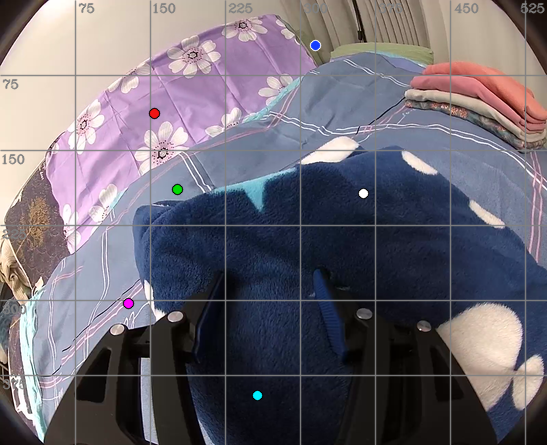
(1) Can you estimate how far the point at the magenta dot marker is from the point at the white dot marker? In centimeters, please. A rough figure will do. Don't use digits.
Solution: Twenty-nine centimetres
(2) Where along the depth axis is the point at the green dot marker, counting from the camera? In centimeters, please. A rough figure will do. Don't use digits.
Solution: Forty-two centimetres
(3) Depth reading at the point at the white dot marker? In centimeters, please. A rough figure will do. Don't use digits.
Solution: Twelve centimetres
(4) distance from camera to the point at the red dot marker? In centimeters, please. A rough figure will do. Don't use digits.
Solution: Sixty-seven centimetres
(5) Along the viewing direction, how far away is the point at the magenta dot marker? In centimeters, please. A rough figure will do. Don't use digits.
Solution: Twenty-two centimetres
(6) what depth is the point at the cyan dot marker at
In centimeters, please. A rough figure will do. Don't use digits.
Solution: Seven centimetres
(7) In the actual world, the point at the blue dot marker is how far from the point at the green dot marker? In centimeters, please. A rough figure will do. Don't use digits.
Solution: One hundred twenty-one centimetres
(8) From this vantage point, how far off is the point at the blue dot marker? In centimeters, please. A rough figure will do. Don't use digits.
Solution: Ninety-two centimetres
